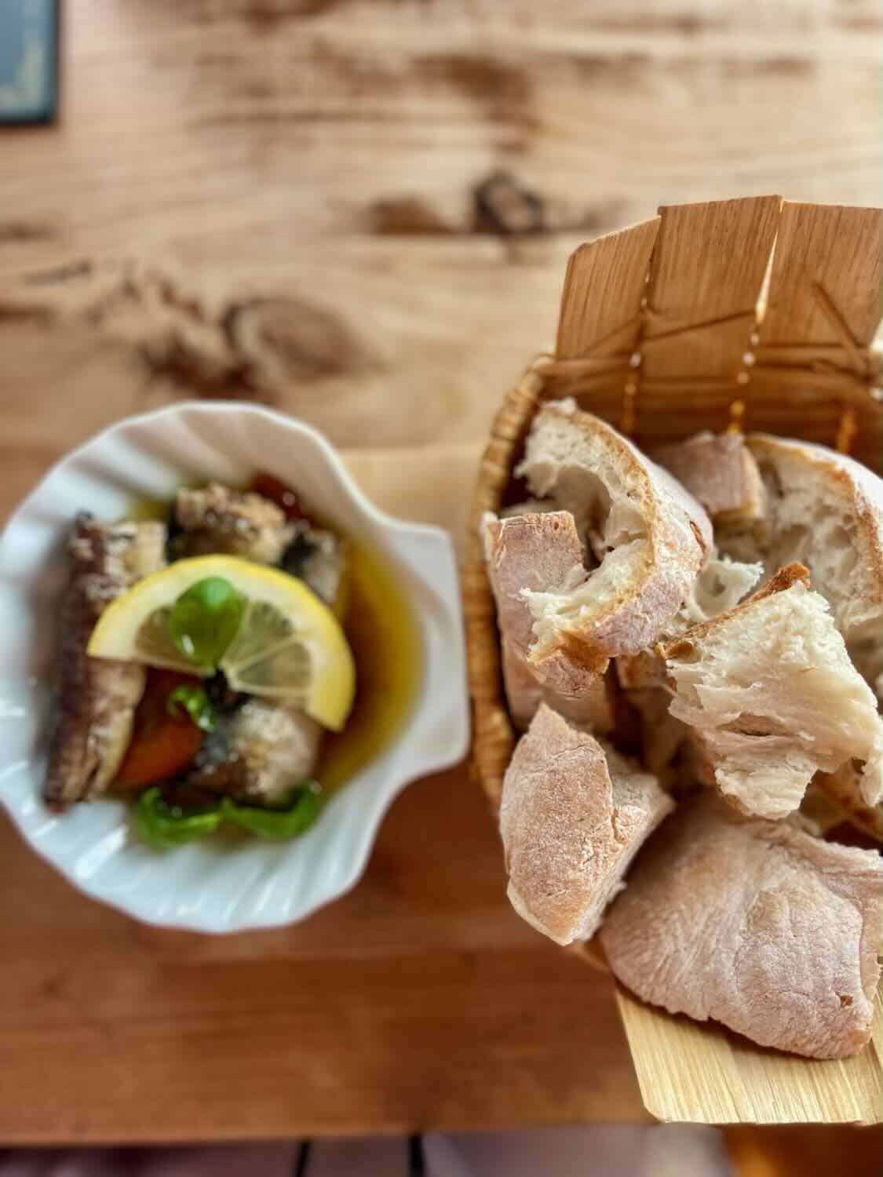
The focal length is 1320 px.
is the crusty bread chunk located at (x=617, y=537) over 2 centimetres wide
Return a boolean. true
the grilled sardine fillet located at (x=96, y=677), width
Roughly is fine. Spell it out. two centimetres
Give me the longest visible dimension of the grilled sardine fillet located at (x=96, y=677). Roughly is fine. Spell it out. eight centimetres
